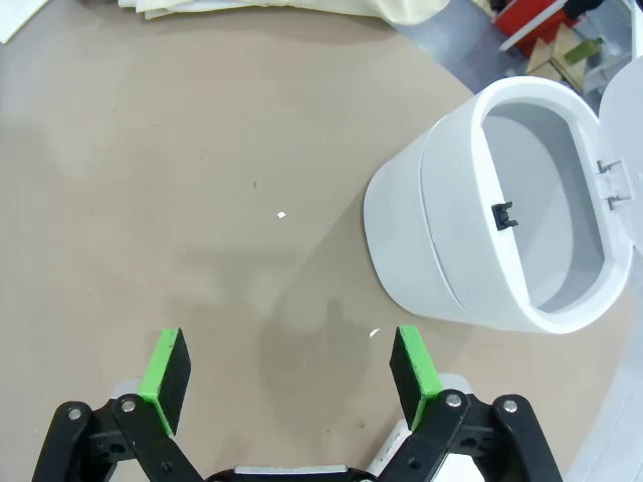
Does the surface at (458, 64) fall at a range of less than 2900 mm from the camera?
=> Yes
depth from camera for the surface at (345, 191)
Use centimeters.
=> 26.7 cm
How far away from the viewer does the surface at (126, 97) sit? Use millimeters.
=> 232 mm
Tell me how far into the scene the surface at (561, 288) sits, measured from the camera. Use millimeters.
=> 205 mm
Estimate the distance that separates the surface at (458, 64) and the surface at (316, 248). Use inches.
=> 60.9 in
